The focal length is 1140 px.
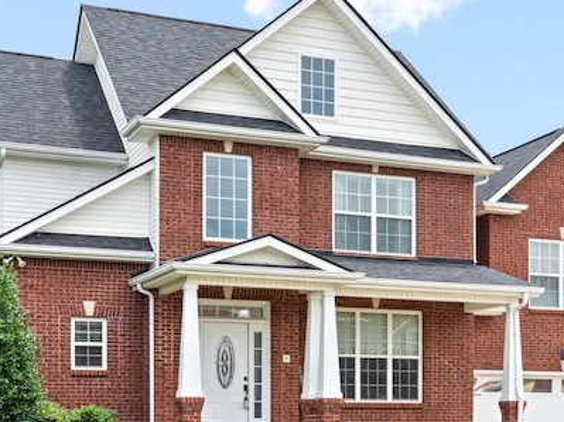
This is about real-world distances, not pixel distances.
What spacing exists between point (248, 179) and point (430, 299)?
4.33 meters

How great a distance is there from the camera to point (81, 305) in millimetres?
21086

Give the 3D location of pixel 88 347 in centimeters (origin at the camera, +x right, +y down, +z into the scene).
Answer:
(-360, 255, 2108)

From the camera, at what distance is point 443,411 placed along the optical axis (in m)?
23.9

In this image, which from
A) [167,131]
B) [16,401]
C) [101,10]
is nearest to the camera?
[16,401]

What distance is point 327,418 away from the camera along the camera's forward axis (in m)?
20.6

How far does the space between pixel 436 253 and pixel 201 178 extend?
18.8 ft

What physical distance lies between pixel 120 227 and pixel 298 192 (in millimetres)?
3695

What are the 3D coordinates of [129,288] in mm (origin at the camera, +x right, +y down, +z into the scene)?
(-2882, 1467, 21425)

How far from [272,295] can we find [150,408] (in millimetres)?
3208

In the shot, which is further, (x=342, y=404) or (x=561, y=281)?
(x=561, y=281)

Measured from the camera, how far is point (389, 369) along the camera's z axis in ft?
77.2

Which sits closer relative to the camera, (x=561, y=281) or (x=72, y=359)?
(x=72, y=359)

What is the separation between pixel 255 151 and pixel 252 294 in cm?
278

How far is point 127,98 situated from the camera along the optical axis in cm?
2384

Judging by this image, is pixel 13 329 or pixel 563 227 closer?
pixel 13 329

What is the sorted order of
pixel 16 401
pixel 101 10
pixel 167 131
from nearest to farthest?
pixel 16 401, pixel 167 131, pixel 101 10

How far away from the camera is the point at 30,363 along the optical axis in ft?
60.5

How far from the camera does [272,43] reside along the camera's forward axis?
931 inches

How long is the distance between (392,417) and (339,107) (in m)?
6.58

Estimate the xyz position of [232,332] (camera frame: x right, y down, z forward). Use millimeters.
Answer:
(-960, 2358, 22004)

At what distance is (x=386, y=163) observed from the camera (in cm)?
2393

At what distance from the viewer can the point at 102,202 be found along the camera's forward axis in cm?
2168
